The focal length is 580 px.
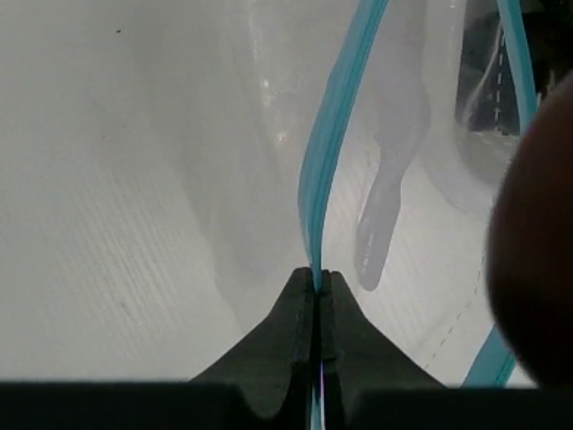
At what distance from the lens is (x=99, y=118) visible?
0.299 meters

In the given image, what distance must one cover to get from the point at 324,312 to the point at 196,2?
223 millimetres

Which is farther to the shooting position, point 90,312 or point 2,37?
point 90,312

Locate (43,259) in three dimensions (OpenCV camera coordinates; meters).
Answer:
(-0.128, 0.024, 0.313)

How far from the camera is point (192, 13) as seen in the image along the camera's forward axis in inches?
11.41

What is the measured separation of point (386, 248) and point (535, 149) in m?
0.215

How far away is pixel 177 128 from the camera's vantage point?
30.1 centimetres

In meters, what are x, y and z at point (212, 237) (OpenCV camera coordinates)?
(-0.039, 0.012, 0.314)

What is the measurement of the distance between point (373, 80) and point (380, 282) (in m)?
0.111

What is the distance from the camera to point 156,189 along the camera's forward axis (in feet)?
1.009

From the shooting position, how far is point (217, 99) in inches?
11.77

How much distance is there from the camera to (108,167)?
0.998 feet

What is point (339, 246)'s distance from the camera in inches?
12.50

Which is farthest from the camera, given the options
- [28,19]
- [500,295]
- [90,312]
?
[90,312]

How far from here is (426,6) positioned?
283mm

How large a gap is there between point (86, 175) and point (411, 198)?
0.172m

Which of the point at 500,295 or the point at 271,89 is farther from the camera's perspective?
the point at 271,89
